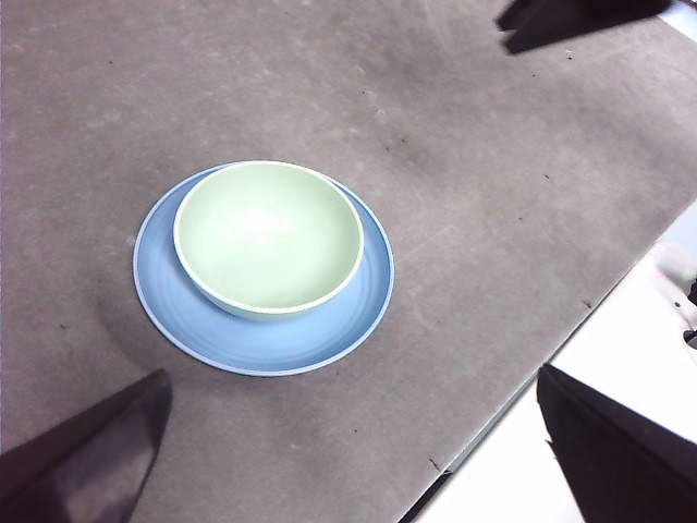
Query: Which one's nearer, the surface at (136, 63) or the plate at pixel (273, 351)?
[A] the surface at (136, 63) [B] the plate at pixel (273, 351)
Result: [B] the plate at pixel (273, 351)
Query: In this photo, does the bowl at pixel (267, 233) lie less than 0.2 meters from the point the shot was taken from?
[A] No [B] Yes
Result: [A] No
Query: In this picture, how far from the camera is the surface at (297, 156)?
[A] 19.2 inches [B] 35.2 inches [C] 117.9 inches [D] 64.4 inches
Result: [A] 19.2 inches
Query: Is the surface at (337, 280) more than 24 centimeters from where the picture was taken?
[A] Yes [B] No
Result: [A] Yes
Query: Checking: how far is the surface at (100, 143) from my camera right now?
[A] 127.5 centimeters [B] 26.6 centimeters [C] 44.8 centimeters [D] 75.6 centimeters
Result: [C] 44.8 centimeters
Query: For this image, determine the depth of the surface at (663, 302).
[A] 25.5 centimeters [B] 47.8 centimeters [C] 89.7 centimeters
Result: [B] 47.8 centimeters
